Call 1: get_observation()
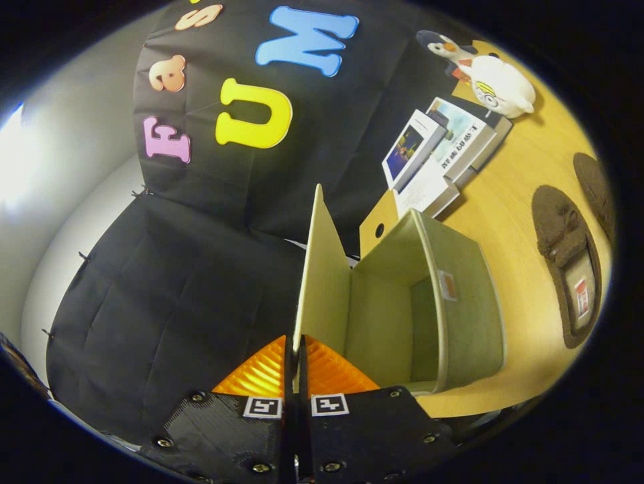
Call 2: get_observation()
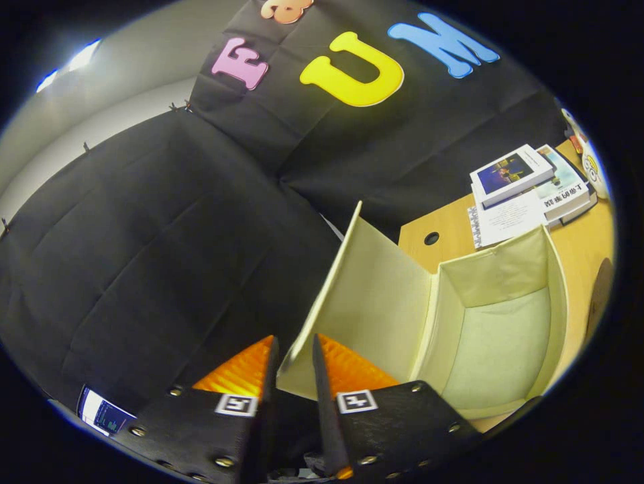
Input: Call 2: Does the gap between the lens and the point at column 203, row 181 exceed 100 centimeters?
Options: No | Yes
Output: No
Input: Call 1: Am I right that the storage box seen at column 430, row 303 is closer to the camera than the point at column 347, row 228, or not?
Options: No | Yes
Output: Yes
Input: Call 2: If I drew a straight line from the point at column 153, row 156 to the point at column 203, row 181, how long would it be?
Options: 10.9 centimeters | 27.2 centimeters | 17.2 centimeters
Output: 27.2 centimeters
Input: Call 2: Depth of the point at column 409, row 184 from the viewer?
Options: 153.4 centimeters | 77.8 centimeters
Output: 77.8 centimeters
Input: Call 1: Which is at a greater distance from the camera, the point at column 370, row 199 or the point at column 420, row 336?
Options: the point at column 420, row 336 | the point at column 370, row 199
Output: the point at column 370, row 199
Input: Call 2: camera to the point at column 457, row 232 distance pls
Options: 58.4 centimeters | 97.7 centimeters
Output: 58.4 centimeters
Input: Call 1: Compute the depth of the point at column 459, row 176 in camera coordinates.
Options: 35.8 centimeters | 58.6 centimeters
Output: 35.8 centimeters
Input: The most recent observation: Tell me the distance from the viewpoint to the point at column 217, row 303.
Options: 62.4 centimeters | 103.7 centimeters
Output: 62.4 centimeters
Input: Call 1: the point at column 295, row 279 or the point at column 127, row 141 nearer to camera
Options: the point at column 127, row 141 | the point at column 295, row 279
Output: the point at column 295, row 279
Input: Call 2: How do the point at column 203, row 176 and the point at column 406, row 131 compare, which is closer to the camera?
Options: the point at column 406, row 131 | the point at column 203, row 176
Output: the point at column 406, row 131
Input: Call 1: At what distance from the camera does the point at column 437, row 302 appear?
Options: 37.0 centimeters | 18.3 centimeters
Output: 18.3 centimeters
